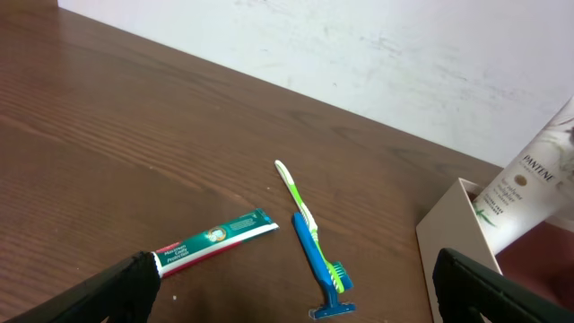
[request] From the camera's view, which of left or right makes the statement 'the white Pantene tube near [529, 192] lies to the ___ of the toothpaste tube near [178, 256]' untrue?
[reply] Left
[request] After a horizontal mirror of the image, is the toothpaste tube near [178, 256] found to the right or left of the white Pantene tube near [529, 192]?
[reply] Right
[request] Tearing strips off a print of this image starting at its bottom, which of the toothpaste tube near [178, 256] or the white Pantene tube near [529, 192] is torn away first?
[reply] The toothpaste tube
